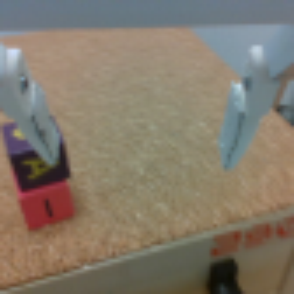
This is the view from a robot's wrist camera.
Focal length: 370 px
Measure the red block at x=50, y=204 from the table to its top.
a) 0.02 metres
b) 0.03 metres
b) 0.03 metres
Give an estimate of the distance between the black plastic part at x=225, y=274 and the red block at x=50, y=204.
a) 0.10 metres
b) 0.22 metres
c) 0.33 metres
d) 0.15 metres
d) 0.15 metres
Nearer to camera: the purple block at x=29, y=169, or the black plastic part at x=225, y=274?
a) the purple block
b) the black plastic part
a) the purple block
